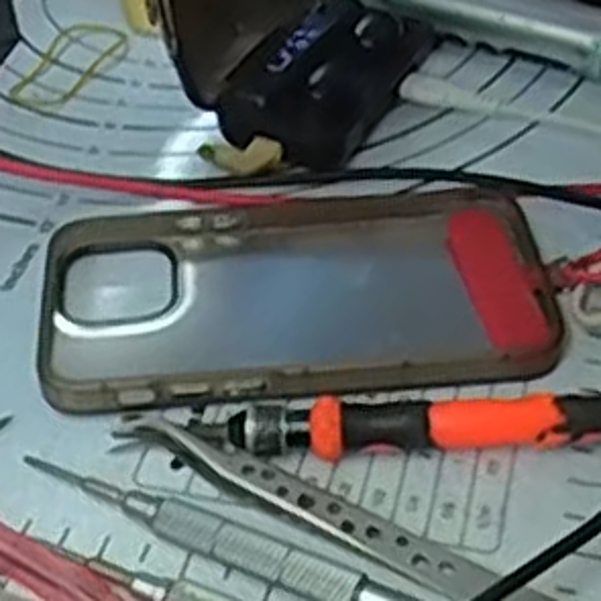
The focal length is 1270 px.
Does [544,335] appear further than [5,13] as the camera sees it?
No

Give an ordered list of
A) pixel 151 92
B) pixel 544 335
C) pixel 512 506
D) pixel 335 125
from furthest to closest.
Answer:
pixel 151 92 > pixel 335 125 > pixel 544 335 > pixel 512 506

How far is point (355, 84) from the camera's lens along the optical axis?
397 mm

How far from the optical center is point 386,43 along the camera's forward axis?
1.343ft

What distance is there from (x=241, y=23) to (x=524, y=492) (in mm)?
223

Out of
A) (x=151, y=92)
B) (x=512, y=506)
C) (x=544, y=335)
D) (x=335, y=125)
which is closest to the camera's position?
(x=512, y=506)

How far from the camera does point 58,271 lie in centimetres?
35.7

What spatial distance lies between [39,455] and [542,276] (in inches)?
5.54

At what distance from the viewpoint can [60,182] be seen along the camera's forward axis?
1.282 ft

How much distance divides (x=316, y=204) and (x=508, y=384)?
84 millimetres

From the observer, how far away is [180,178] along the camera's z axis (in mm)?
388

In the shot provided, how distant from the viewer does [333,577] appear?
0.897 feet

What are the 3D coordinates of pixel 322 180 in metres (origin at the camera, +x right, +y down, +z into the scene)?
(0.007, -0.036, 0.382)

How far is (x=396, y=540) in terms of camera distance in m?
0.286

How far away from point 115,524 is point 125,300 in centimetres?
7.8

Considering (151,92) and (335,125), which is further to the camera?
(151,92)

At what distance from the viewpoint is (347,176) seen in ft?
1.244

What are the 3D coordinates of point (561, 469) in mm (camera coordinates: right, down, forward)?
(61, 39, 303)

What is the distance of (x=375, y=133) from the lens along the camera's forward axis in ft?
1.321

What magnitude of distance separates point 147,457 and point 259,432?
0.031 m

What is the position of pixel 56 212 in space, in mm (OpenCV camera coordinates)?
(-74, -27, 382)

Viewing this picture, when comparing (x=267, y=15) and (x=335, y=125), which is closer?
(x=335, y=125)

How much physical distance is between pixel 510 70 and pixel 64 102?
152 millimetres
